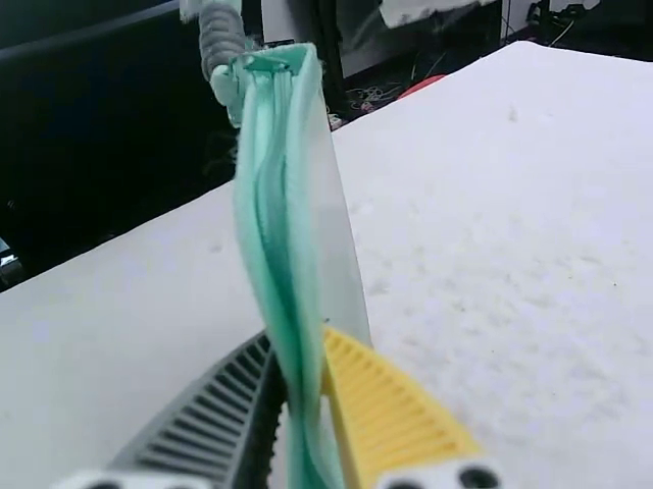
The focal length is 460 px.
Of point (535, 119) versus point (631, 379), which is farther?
point (535, 119)

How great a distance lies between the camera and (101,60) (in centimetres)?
52.0

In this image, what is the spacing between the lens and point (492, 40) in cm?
211.1

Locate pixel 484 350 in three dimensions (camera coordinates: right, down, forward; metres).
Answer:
(0.101, 0.068, 0.295)

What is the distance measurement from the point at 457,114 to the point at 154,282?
389 millimetres

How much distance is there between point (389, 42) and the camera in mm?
2526

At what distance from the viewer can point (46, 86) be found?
1.652ft

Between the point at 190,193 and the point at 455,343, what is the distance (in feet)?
1.821

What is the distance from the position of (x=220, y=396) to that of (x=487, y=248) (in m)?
0.306

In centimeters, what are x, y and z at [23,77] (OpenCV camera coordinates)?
(-31.7, -17.5, 48.2)

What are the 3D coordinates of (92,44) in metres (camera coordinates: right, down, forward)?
(-0.255, -0.219, 0.502)

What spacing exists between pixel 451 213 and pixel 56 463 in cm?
34.8

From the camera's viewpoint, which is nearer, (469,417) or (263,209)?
(263,209)

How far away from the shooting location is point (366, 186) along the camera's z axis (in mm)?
467

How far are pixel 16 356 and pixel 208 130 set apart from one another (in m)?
0.425

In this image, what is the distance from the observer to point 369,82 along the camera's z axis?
2577 mm

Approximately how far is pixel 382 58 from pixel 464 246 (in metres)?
2.427

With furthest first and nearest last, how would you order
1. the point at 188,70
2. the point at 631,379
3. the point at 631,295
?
the point at 188,70
the point at 631,295
the point at 631,379

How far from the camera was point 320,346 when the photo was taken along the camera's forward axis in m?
0.123

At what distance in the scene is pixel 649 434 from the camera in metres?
0.237

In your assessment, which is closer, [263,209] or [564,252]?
[263,209]

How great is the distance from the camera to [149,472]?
3.18 inches

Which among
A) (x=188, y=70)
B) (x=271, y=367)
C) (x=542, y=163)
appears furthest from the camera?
(x=188, y=70)
